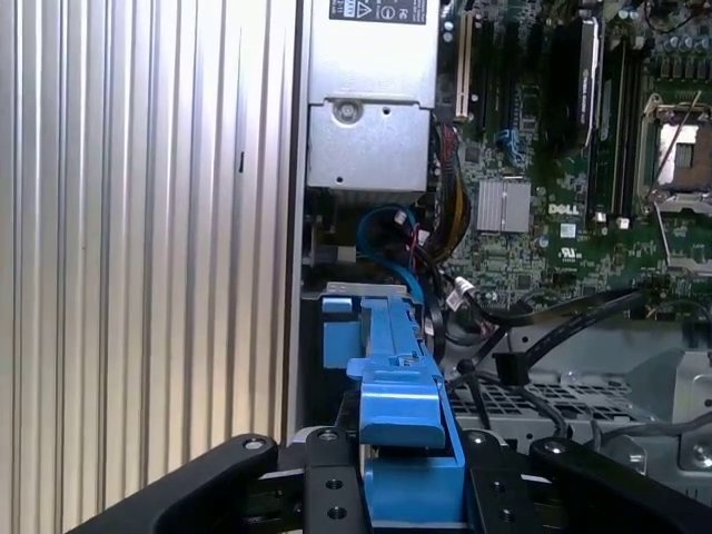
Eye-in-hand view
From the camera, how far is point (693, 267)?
0.345 meters.
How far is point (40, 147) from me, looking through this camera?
0.389 meters.
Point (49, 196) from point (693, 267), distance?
0.548 meters.
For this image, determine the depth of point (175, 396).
0.401 meters.
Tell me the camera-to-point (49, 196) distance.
0.390 meters.
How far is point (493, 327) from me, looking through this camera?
0.373 meters.
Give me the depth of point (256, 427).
0.404 meters.
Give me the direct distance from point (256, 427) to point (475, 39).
0.388 meters.
